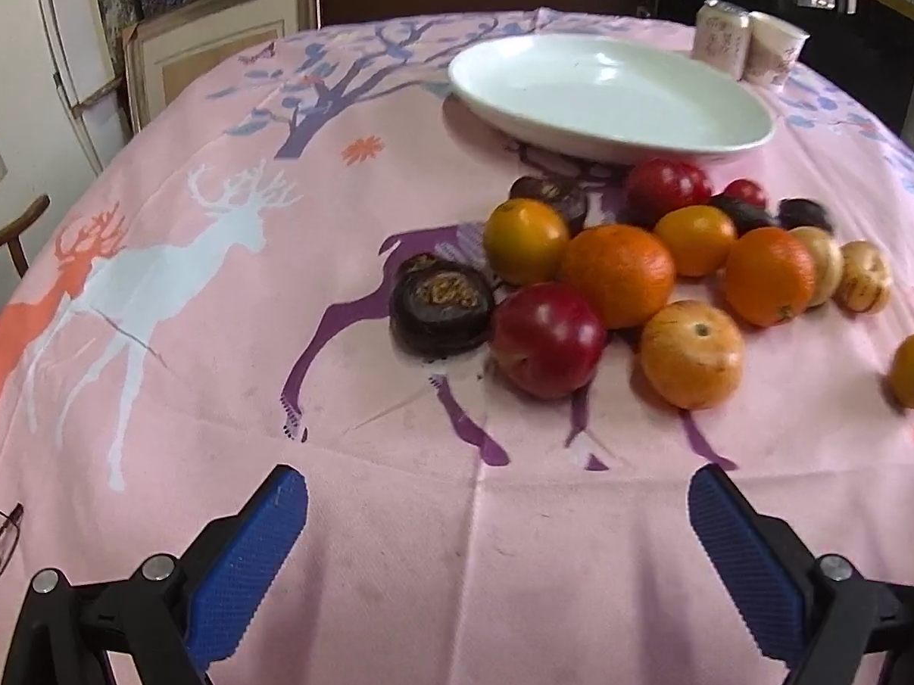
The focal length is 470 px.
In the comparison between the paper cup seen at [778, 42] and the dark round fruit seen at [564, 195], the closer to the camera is the dark round fruit.
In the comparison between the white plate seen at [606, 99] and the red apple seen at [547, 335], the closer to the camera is the red apple.
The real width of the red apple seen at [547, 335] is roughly 38 millimetres.
